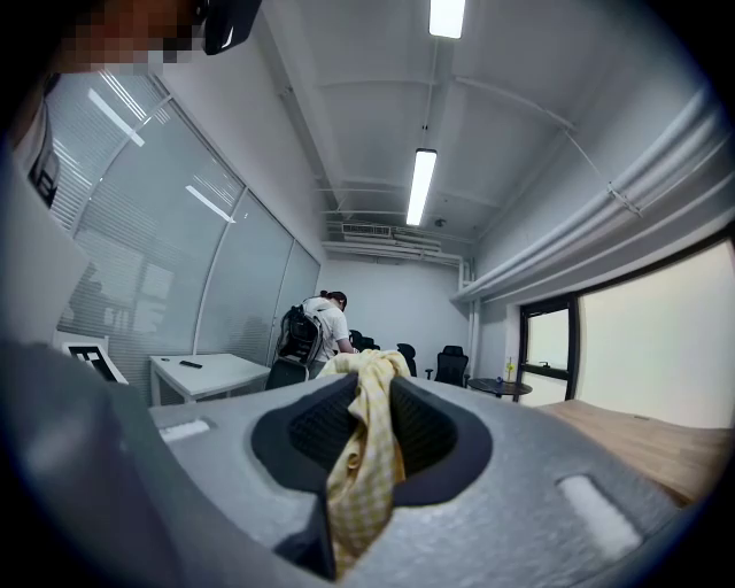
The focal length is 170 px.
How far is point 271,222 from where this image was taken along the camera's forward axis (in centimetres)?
209.5

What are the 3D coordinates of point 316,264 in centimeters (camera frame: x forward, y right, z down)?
(364.6, -111.8, -50.2)

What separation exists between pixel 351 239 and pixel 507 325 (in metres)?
3.261

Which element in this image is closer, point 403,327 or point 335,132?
point 335,132

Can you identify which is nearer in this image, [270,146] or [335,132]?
[270,146]

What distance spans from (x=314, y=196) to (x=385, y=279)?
225.2cm

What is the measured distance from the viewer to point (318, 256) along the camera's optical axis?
3.685m

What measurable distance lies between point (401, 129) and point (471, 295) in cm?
291.2

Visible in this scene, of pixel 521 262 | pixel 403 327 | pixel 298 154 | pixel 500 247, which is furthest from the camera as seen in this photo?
pixel 403 327

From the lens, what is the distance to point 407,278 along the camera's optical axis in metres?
3.746

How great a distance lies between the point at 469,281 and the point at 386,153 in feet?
9.112

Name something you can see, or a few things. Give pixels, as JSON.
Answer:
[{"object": "cloth", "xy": [365, 442]}]

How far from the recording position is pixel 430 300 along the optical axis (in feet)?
11.726

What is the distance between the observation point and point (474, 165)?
1.929m

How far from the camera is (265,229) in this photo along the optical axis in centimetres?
201.1

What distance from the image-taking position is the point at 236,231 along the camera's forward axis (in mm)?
1544

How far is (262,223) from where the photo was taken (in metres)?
1.922

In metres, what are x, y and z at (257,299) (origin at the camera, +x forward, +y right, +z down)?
(2.024, -1.427, 0.147)
